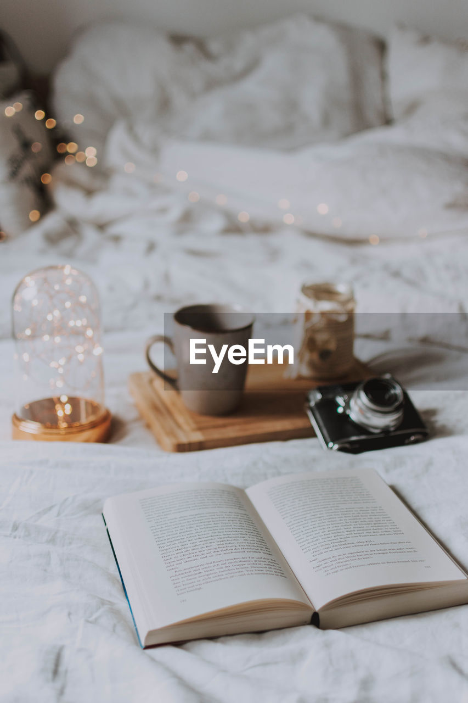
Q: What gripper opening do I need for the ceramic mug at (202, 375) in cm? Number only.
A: 10.5
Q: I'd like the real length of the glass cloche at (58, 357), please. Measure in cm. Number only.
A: 17.9
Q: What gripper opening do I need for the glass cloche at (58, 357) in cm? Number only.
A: 8.8
